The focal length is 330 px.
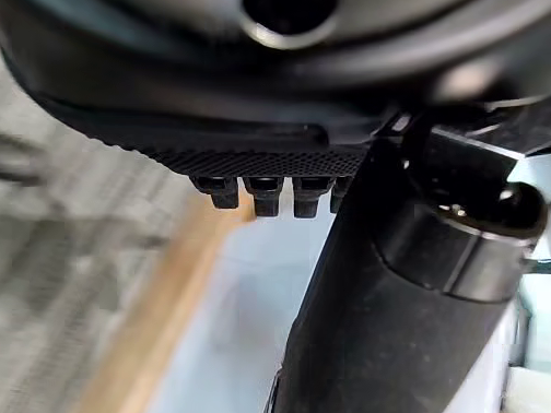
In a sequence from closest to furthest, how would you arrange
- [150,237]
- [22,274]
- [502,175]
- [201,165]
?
[502,175] < [201,165] < [22,274] < [150,237]

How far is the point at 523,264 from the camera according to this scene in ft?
0.166

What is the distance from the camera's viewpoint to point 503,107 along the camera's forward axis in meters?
0.052

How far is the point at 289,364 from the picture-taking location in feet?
0.236

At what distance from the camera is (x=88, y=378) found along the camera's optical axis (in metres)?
0.547

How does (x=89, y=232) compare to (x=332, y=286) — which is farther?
(x=89, y=232)

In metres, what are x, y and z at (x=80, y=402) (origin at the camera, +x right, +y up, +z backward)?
(-0.321, -0.323, -0.535)

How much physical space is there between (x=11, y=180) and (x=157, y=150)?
22.83 inches

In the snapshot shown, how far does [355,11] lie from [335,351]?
0.054m

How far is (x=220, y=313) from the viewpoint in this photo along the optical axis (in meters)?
0.420

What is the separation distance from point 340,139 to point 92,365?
651 millimetres

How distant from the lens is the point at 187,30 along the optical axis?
4.7 cm

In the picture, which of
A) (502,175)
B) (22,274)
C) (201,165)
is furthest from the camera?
(22,274)

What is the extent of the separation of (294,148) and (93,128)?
0.038 m

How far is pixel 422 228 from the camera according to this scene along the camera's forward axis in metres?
0.048

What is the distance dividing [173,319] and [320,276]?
0.469m

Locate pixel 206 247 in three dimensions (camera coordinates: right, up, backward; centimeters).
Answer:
(-10.9, -6.6, -52.3)

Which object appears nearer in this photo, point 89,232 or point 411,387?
point 411,387

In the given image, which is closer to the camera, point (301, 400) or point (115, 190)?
point (301, 400)

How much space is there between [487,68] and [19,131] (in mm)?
651

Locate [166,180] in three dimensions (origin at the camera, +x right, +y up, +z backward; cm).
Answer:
(-20.9, 4.7, -65.5)

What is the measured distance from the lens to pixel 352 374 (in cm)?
5.9

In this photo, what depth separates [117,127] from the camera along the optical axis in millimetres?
64
